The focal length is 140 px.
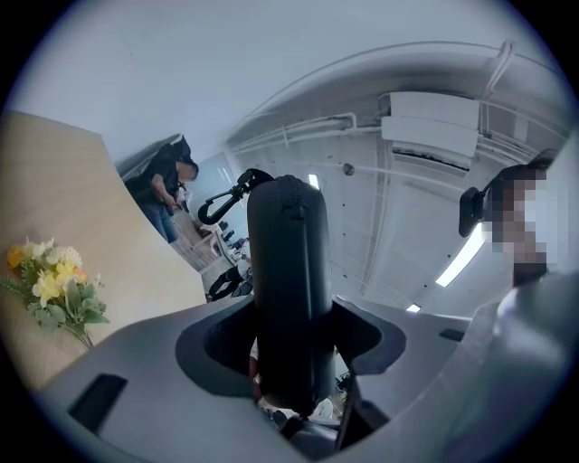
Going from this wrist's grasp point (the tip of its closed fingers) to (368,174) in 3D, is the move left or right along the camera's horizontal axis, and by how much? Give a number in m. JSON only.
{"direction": "right", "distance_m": 1.468}

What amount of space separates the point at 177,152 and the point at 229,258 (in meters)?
1.97

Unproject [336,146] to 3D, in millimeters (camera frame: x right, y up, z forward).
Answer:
(935, 1679, 2442)

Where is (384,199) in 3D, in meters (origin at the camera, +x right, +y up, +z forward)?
(1.629, 0.512, 2.068)

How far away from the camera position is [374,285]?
3528 mm

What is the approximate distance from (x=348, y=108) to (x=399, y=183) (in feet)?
4.79

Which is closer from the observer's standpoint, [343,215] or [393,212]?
[393,212]

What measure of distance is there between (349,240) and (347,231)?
0.962 ft

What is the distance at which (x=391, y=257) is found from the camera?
2.66 metres

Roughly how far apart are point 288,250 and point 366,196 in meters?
3.02

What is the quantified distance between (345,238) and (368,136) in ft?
8.78

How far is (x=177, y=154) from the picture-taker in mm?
1046

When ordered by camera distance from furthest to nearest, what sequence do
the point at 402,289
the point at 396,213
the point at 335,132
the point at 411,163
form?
the point at 402,289 → the point at 396,213 → the point at 335,132 → the point at 411,163

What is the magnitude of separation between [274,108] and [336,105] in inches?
40.03

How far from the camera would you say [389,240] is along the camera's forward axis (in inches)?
99.16

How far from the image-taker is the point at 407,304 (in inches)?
106.13

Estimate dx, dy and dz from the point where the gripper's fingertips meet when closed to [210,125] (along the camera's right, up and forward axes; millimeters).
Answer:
(-1030, 1377, 1236)

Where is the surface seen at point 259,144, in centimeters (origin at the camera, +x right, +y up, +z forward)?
(-79.2, 214.1, 308.5)

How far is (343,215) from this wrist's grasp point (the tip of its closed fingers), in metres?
3.60

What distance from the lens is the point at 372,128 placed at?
1.21 meters

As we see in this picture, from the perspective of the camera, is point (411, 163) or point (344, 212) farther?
point (344, 212)

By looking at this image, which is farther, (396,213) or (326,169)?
(326,169)

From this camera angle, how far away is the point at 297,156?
3.54m

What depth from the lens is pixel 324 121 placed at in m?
1.50

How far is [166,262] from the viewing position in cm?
49.9

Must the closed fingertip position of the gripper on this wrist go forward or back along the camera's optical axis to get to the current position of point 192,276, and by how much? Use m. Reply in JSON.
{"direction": "forward", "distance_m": 0.567}

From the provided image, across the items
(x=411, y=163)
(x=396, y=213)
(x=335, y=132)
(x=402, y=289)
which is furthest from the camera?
(x=402, y=289)
